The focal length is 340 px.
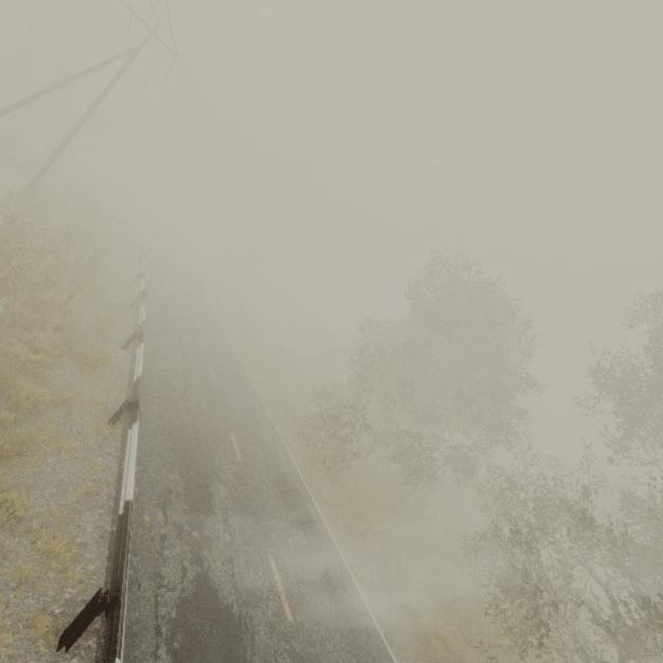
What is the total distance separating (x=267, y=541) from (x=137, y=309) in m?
13.6

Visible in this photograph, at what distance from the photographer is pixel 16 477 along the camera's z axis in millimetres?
6067

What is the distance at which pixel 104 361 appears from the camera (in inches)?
414

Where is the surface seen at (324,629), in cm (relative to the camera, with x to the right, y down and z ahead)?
(-17, 683, 779)

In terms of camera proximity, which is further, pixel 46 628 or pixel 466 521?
pixel 466 521

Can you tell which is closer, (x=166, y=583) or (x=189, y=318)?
(x=166, y=583)

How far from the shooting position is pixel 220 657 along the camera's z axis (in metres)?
5.69

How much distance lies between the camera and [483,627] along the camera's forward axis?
14143 millimetres

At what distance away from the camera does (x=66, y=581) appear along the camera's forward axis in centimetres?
525

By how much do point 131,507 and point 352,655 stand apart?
614 cm

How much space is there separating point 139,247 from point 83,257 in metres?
17.2

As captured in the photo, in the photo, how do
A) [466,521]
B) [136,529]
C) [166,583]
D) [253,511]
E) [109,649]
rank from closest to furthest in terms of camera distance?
[109,649] < [166,583] < [136,529] < [253,511] < [466,521]

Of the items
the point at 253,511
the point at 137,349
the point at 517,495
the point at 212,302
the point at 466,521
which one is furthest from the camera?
the point at 212,302

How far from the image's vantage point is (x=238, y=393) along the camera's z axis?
55.6 ft

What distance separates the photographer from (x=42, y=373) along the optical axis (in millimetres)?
8762

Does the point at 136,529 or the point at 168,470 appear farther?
the point at 168,470

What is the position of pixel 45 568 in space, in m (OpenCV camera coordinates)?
(-4.37, 3.61, 5.16)

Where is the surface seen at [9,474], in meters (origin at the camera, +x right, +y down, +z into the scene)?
(-5.74, 2.55, 6.02)

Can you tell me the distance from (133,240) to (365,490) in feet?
104

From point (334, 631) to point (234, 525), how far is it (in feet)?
11.0

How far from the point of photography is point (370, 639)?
8.75 metres

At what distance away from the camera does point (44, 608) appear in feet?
15.8

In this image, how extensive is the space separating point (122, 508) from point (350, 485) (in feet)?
44.0
